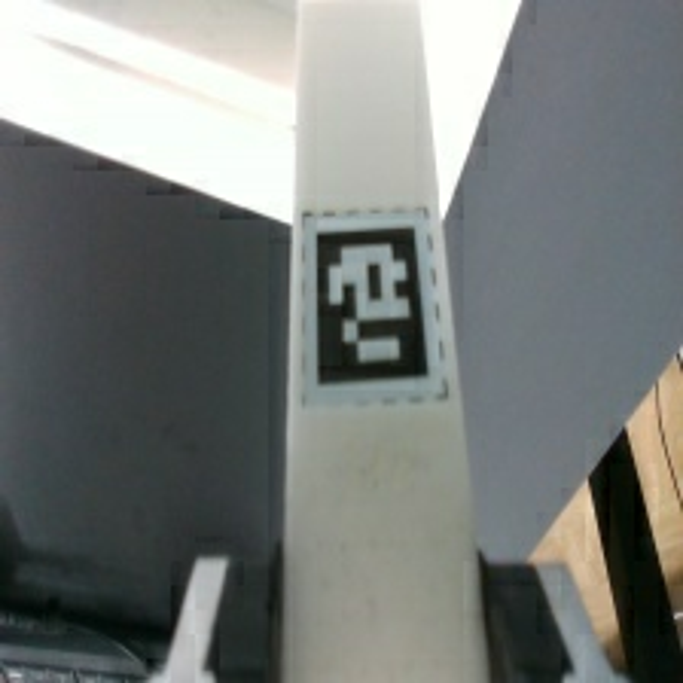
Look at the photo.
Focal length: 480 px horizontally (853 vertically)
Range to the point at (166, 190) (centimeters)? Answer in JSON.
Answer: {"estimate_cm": 20.8}
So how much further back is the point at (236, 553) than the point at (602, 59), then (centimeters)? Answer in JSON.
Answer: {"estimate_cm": 17.5}
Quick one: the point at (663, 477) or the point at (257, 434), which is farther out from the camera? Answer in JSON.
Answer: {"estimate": "point at (663, 477)"}
